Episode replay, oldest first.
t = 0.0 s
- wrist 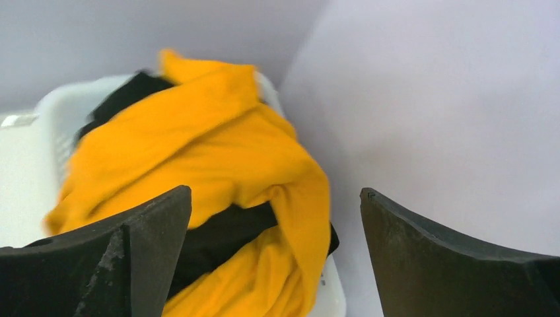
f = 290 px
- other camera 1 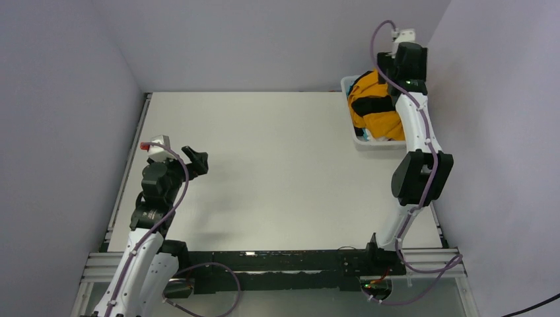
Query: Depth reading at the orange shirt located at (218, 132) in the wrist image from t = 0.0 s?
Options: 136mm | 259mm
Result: 259mm
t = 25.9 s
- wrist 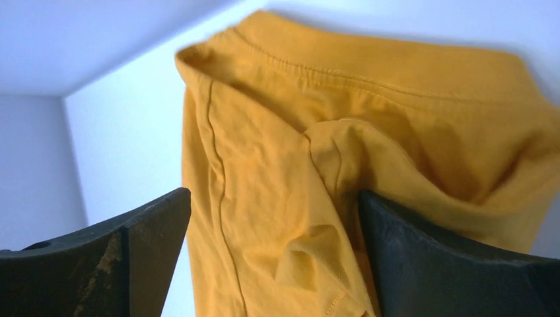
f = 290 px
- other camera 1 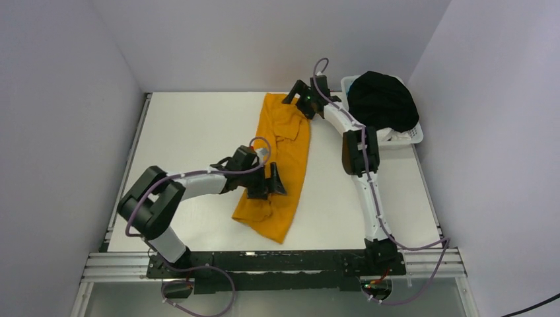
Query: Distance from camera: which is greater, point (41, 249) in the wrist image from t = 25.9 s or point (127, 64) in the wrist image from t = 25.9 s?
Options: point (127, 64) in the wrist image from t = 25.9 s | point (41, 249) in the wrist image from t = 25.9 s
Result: point (127, 64) in the wrist image from t = 25.9 s
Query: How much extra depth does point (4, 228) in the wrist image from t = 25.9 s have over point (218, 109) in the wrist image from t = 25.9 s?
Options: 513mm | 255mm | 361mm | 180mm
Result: 361mm
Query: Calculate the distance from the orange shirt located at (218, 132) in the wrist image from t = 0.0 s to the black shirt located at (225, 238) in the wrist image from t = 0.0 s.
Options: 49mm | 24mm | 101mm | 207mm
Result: 101mm
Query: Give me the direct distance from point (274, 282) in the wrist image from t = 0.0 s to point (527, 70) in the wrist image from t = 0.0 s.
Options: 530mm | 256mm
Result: 256mm
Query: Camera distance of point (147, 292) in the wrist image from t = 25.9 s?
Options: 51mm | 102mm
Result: 102mm
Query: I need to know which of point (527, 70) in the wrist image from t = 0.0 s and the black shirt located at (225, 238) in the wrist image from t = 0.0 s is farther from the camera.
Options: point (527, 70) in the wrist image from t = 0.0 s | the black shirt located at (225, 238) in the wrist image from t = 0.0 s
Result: the black shirt located at (225, 238) in the wrist image from t = 0.0 s
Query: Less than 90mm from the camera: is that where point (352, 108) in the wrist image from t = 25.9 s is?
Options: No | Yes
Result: No
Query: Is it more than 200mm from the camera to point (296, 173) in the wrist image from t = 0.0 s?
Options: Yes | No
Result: Yes
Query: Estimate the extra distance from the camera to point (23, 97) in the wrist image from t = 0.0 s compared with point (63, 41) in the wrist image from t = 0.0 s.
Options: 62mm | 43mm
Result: 62mm
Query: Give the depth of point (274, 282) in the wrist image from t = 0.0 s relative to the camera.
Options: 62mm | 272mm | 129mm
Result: 272mm
